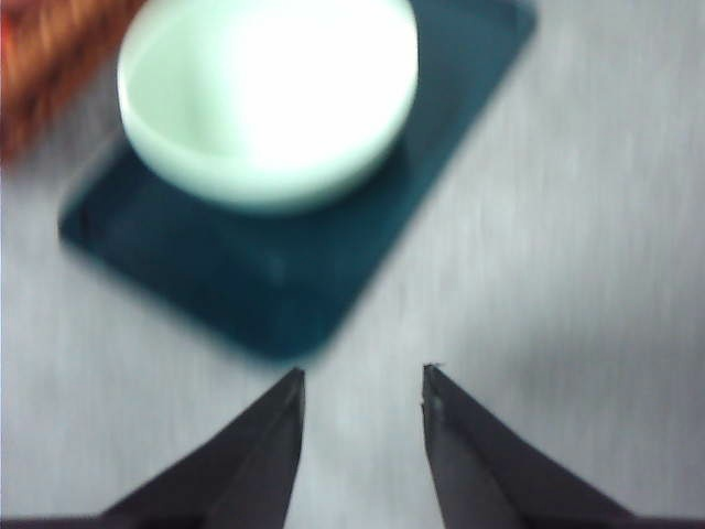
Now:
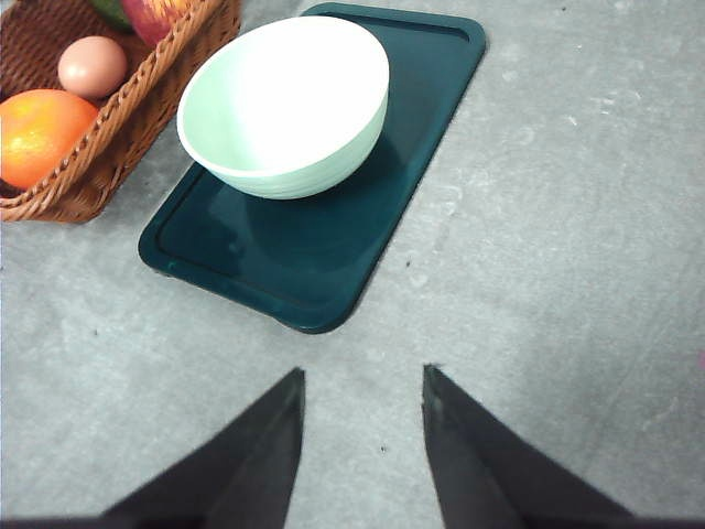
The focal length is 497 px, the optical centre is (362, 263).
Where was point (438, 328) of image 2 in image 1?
hidden
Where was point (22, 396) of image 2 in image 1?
out of view
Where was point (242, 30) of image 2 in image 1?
out of view
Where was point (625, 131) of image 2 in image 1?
[689, 158]
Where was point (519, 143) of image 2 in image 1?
[559, 152]
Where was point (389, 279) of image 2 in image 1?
[377, 310]
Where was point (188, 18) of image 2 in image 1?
out of view
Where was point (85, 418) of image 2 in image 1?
out of view
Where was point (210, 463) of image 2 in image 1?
on the gripper
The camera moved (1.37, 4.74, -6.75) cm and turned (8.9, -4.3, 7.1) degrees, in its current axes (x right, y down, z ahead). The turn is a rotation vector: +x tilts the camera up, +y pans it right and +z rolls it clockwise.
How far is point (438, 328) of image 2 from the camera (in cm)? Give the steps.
In image 1: hidden, so can't triangulate
Estimated depth: about 27.8 cm
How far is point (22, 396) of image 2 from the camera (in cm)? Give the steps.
In image 1: out of view, so can't triangulate
Estimated depth: about 31.2 cm
